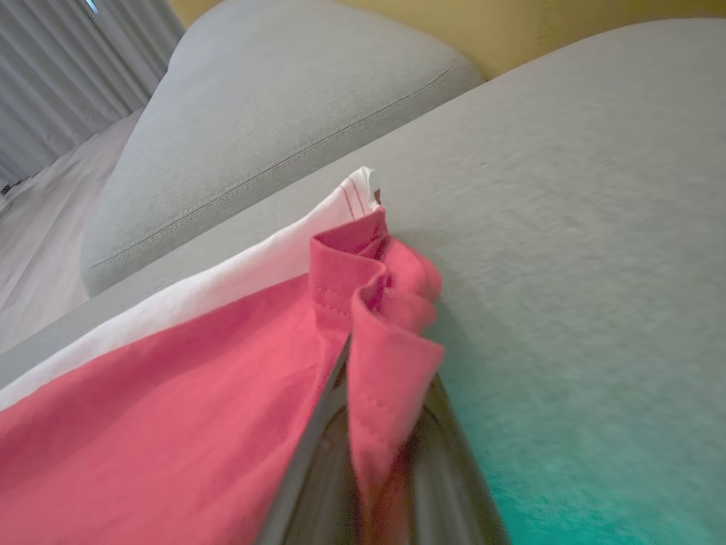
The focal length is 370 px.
(1) What distance is the garment at (122,425) from the camera at, in cm?
Solution: 13.6 cm
(2) What's the depth to point (644,369), in cm?
Solution: 10.0 cm
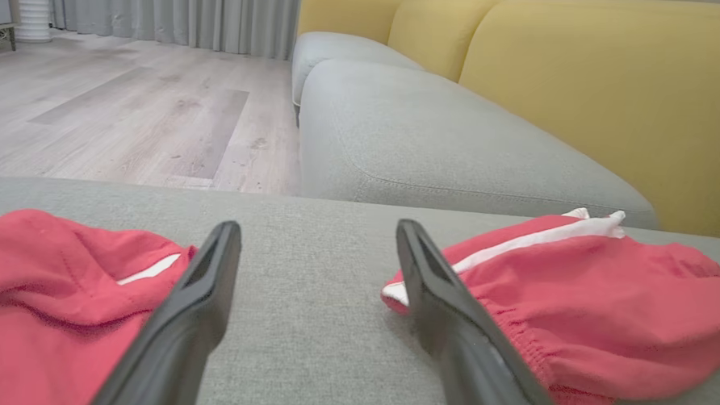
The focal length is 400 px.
(3) What distance is point (603,391) from the camera at, in cm?
Solution: 18.2 cm
(4) What's the depth to point (604,213), in cm?
Solution: 66.0 cm
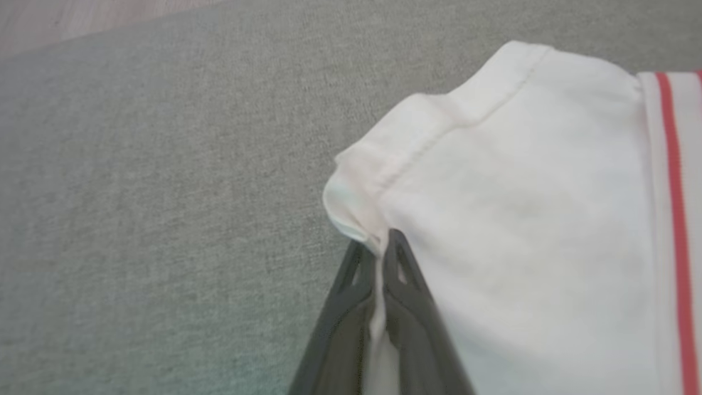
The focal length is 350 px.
(5) What distance is point (217,161) from the camera at, in cm?
Solution: 12.7 cm
(6) What's the depth to point (259,251), in cm?
Solution: 10.6 cm
